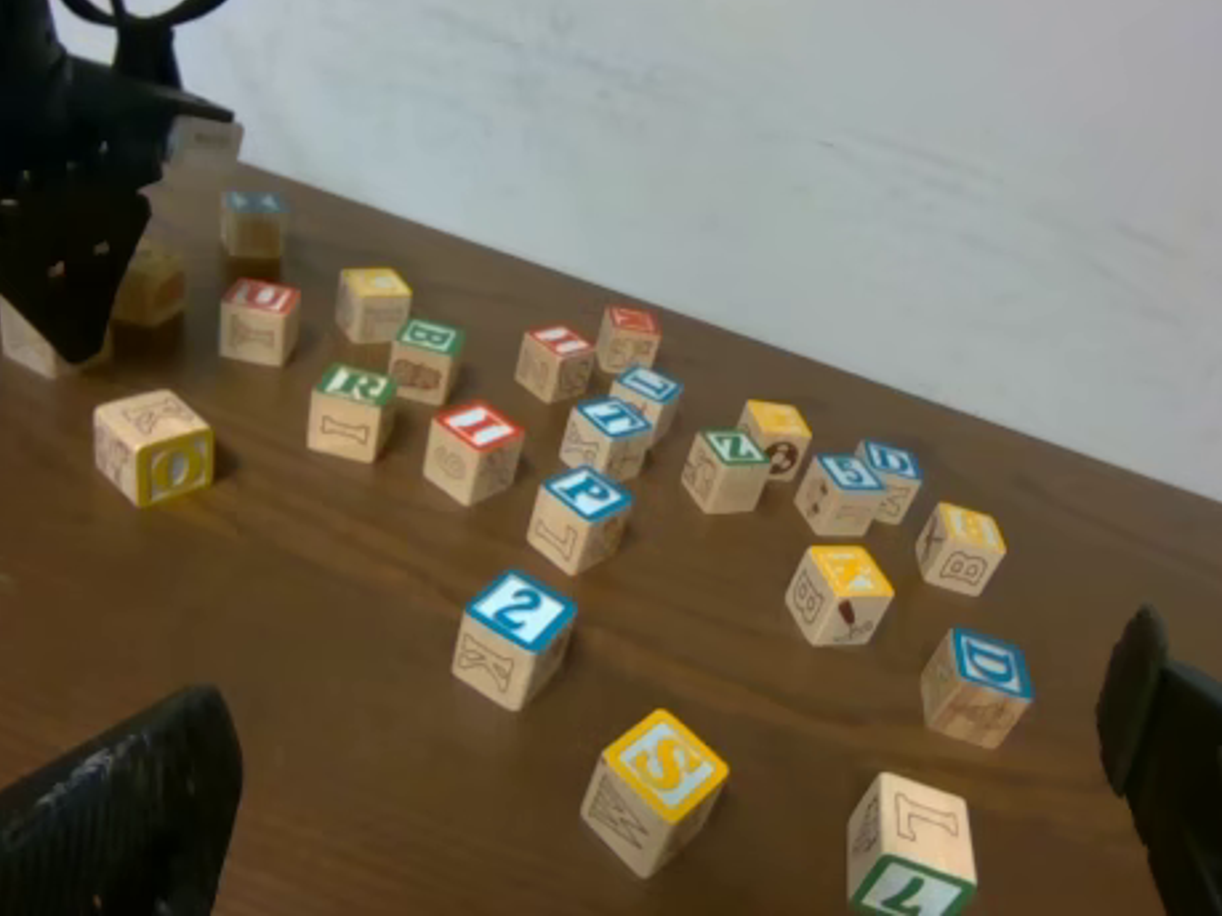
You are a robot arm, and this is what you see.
Q1. After applying np.flipud to the image, which would appear lower, the cube near column 150, row 432 or the block near column 658, row 773?
A1. the cube

Q2. Would moving the cube near column 150, row 432 leftward in the camera view bring it horizontally closer to the block near column 658, row 773?
A2. no

Q3. After the wrist spins the camera half a turn around its viewing axis, where would the cube near column 150, row 432 be relative to the block near column 658, row 773: right or left?
A3. right

